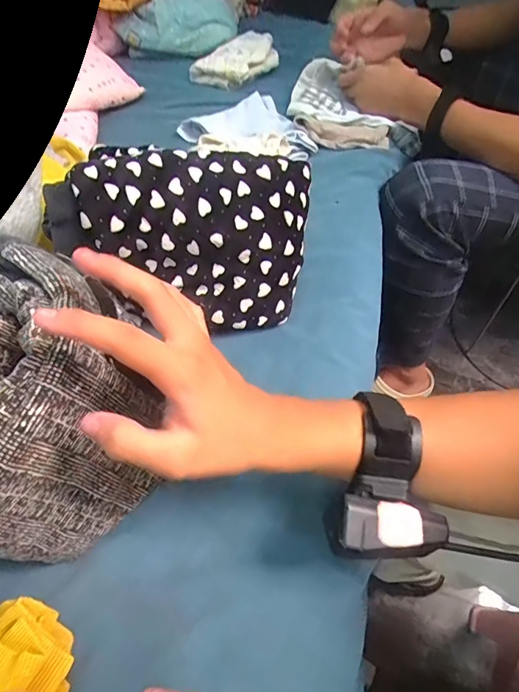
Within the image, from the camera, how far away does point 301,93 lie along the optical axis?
719 mm

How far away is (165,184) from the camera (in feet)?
1.161

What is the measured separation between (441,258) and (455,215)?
5.8cm

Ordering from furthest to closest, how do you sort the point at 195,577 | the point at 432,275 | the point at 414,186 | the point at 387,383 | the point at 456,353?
the point at 456,353
the point at 387,383
the point at 432,275
the point at 414,186
the point at 195,577

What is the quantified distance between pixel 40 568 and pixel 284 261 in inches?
12.23

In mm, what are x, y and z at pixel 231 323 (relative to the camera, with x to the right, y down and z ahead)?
(-27, -21, 412)

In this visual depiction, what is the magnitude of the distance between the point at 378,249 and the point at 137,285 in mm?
370

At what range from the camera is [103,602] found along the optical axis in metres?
0.299

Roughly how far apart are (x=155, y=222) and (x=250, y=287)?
0.099 meters

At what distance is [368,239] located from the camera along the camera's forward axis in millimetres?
521

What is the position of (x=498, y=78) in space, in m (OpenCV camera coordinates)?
(0.441, -0.494, 0.796)

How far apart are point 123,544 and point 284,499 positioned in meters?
0.125

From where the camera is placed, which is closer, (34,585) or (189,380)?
(189,380)

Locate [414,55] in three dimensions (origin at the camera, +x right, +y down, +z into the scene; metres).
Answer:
(0.276, -0.515, 0.764)

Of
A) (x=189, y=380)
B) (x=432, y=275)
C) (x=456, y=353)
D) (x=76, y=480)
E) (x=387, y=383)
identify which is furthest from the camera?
(x=456, y=353)

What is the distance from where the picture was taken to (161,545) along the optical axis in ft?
1.063

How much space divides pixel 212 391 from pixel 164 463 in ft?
0.147

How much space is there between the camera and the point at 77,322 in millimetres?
208

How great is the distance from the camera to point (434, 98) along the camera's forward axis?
593mm

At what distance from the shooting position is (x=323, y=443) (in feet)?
0.848

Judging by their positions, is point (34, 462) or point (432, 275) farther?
point (432, 275)

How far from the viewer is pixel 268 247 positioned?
38.1cm

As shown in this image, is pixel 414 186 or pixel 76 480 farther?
pixel 414 186
